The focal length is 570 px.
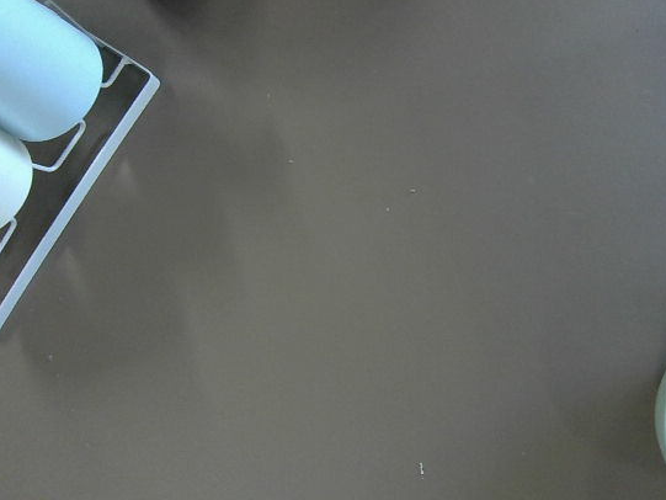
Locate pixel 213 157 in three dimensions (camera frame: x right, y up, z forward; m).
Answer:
(-0.086, 0.067, 0.420)

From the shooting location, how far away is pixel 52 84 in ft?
1.07

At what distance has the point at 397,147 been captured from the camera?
40.8cm

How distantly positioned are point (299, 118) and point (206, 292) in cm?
14.2

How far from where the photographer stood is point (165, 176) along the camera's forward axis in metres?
0.42

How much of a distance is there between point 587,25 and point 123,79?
13.33 inches

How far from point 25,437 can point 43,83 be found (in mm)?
250

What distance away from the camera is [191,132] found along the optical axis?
424 mm

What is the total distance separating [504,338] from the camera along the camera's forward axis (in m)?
0.39

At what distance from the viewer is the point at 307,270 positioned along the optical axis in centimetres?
40.6

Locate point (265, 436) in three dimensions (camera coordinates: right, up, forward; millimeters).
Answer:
(-47, -129, 398)

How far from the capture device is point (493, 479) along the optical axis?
38.0 centimetres

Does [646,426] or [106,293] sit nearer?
[646,426]

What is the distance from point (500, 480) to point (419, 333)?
0.11 m

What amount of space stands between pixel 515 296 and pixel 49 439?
0.34 m

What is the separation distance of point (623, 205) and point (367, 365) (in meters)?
0.21

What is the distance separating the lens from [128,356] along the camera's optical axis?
41.2 cm

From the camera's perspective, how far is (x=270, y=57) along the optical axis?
42.3 cm

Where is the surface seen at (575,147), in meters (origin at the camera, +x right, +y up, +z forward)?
(0.170, 0.072, 0.396)

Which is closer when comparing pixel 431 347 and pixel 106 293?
pixel 431 347

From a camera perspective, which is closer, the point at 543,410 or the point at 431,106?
the point at 543,410
